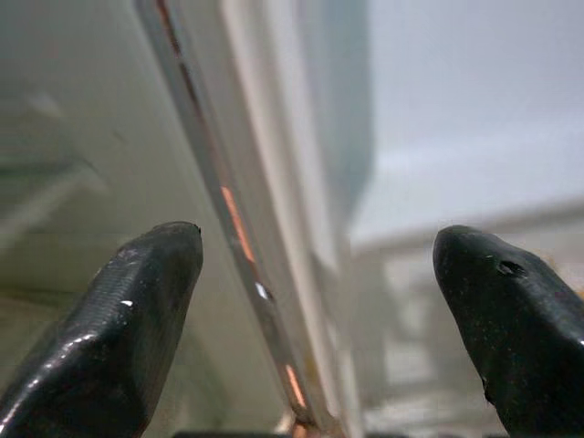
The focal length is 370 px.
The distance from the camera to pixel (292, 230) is 19.8cm.
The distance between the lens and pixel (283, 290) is 33.7cm.
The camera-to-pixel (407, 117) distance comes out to 23.9cm.
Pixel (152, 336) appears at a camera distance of 7.0cm.
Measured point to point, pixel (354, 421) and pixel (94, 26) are 38.0cm apart.
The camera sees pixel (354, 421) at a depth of 35.4cm.
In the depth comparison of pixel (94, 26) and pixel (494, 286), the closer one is pixel (494, 286).
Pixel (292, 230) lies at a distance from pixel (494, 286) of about 13.2cm.
